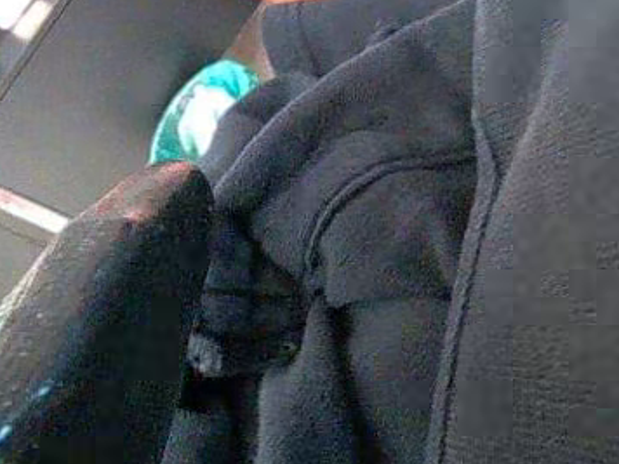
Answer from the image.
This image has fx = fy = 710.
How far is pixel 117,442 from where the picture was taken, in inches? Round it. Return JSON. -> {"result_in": 3}
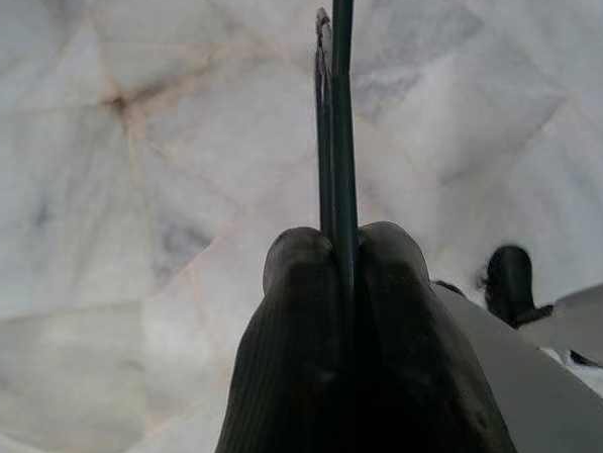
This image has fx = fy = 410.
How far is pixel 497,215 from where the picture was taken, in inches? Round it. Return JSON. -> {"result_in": 26}
